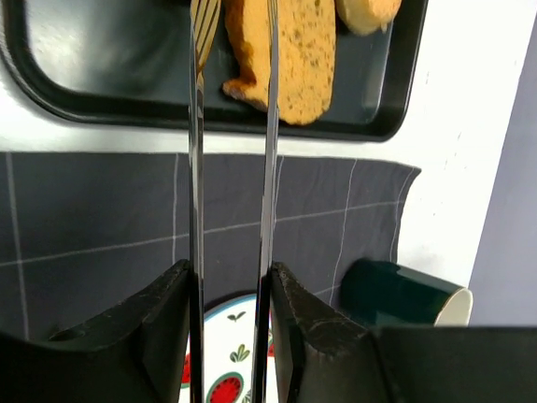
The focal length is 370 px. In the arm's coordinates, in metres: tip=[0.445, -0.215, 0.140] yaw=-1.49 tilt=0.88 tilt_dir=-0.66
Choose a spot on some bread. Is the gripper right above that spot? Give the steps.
Bread: at (305, 21)
Going straight down, the gripper lands at: (122, 214)
Gap right in the image ≈ 0.134 m
Gap up in the image ≈ 0.128 m
Image right, in the arm's axes = (cos(yaw), sin(yaw)) = (cos(-1.49), sin(-1.49)) = (0.081, -0.997)
Image up, in the arm's axes = (-sin(yaw), cos(yaw)) = (0.997, 0.081)
Move = gap right · image right + gap up · image up = 0.134 · (0.081, -0.997) + 0.128 · (0.997, 0.081) = (0.138, -0.123) m
Target = tip + move = (0.445, -0.215) + (0.138, -0.123) = (0.583, -0.338) m
Length of the move = √(0.138² + (-0.123)²) = 0.185 m
Lined up (within 0.02 m)? 0.185 ≥ 0.02, so no
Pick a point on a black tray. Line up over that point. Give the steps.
Black tray: at (96, 61)
Going straight down, the gripper lands at: (122, 214)
Gap right in the image ≈ -0.008 m
Gap up in the image ≈ 0.092 m
Image right, in the arm's axes = (cos(yaw), sin(yaw)) = (cos(-1.49), sin(-1.49)) = (0.081, -0.997)
Image up, in the arm's axes = (-sin(yaw), cos(yaw)) = (0.997, 0.081)
Move = gap right · image right + gap up · image up = -0.008 · (0.081, -0.997) + 0.092 · (0.997, 0.081) = (0.091, 0.015) m
Target = tip + move = (0.445, -0.215) + (0.091, 0.015) = (0.536, -0.200) m
Length of the move = √(0.091² + 0.015²) = 0.092 m
Already lined up (within 0.02 m)? 0.092 ≥ 0.02, so no
